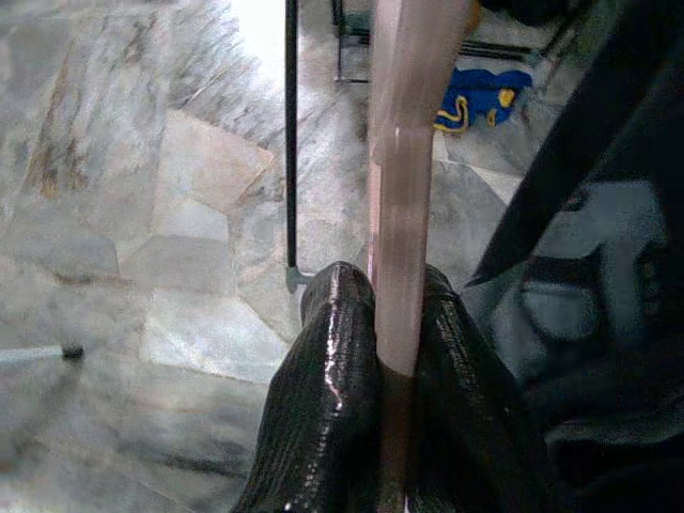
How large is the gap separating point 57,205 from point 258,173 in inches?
17.34

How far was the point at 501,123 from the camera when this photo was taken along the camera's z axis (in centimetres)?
107.9

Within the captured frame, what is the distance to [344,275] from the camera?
82 millimetres

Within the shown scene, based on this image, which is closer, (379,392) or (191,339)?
(379,392)

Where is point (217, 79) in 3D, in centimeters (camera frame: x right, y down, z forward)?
(-32.8, -46.1, 115.3)

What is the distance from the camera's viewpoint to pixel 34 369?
31.10 inches

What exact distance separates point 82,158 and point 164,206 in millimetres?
255

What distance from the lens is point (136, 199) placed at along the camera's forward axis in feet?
3.151

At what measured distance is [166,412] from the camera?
754 millimetres

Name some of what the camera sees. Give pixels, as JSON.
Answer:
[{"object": "pink hanger", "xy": [401, 182]}]

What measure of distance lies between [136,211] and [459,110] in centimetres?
78.8

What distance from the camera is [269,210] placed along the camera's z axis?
3.117ft

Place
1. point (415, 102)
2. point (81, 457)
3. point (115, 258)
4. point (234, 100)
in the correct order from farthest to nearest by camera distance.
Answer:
point (234, 100)
point (115, 258)
point (81, 457)
point (415, 102)

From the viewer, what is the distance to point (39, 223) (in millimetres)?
929

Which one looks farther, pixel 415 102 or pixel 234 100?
pixel 234 100

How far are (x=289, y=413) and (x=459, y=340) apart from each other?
27mm

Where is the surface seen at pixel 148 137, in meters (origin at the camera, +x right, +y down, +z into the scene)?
(-0.466, -0.280, 1.049)

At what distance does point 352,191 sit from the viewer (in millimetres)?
976
